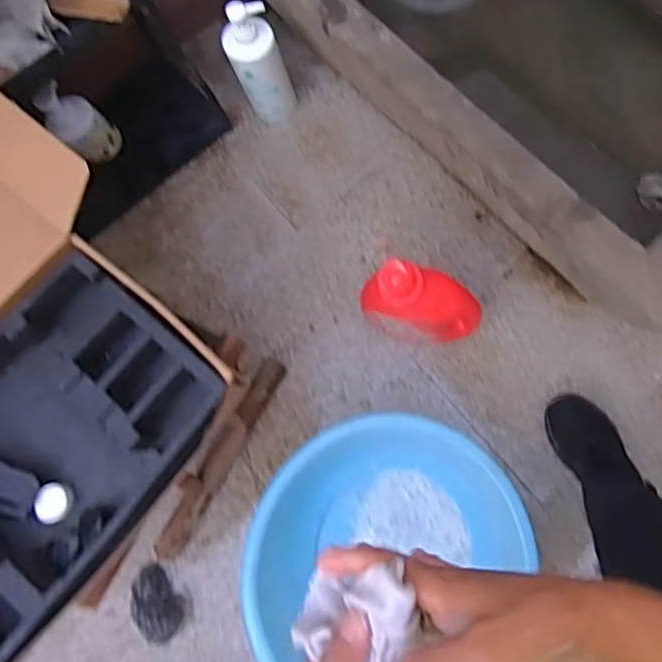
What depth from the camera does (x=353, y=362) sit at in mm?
1057

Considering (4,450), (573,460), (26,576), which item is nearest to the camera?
(26,576)

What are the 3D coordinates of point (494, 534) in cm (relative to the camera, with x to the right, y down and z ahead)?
(23.0, 26.9, 91.8)

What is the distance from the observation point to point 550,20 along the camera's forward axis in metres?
0.97

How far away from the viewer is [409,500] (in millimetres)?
1013

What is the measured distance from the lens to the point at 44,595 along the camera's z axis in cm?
71.1

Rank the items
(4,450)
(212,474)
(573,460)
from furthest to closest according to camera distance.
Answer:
(212,474) → (573,460) → (4,450)

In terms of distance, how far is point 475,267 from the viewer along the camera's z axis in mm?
1049

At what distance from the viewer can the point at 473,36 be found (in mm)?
1053

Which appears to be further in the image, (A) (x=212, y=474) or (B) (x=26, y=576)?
(A) (x=212, y=474)

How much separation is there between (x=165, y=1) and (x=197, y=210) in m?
0.37

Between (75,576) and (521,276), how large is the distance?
0.73 m

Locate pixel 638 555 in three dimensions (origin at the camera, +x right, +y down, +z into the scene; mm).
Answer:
(372, 261, 784)

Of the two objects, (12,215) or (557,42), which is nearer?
(12,215)

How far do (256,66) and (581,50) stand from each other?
1.788 feet

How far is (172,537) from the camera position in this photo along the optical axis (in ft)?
3.34

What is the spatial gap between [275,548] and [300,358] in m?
0.28

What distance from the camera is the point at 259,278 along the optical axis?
1.10 metres

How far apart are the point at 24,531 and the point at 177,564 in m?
0.33

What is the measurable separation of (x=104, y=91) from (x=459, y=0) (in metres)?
0.65

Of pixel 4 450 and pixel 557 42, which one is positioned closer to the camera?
pixel 4 450

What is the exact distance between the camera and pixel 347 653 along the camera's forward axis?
353 millimetres

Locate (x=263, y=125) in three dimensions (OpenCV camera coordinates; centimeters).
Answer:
(-12.4, -38.5, 113.5)
